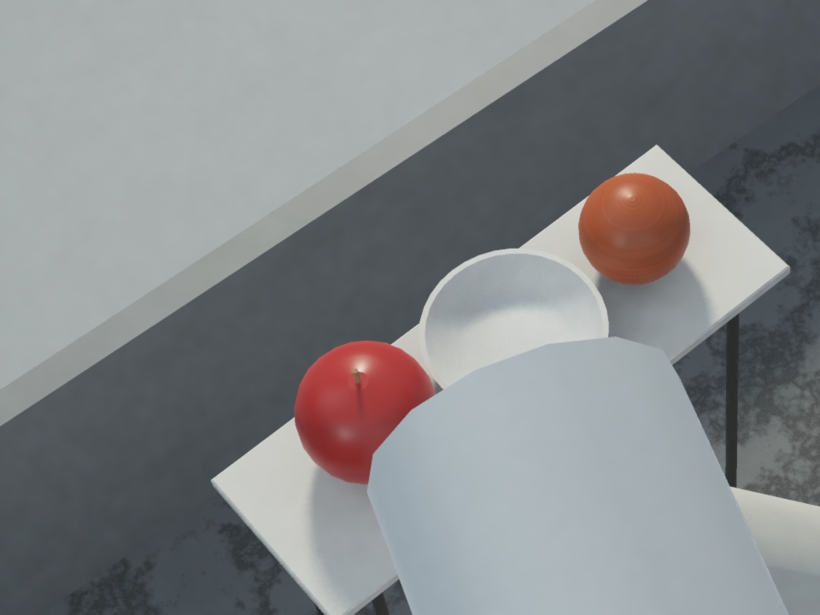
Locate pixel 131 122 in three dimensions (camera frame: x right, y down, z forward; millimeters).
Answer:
(-306, -203, 2686)

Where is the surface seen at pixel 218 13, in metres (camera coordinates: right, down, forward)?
(-0.215, -0.330, 2.748)

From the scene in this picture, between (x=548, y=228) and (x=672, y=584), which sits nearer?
(x=672, y=584)

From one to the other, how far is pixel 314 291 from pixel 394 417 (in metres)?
0.303

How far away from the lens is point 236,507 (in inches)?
48.05

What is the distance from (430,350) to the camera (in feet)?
4.038

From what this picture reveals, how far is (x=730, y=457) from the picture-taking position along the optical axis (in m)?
1.413

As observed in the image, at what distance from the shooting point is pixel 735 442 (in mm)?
1399

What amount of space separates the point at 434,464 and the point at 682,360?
2.850ft

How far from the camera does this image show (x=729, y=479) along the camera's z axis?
143.8 cm

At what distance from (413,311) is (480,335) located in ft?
1.006

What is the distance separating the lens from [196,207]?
262.0cm

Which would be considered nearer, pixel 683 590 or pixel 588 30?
pixel 683 590

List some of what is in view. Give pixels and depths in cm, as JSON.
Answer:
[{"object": "bowl", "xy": [506, 311], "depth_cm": 125.5}]

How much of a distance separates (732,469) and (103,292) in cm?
126.6

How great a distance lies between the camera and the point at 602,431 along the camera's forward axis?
718 millimetres

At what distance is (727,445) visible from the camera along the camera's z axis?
55.19 inches

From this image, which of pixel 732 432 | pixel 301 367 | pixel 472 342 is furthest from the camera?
pixel 301 367
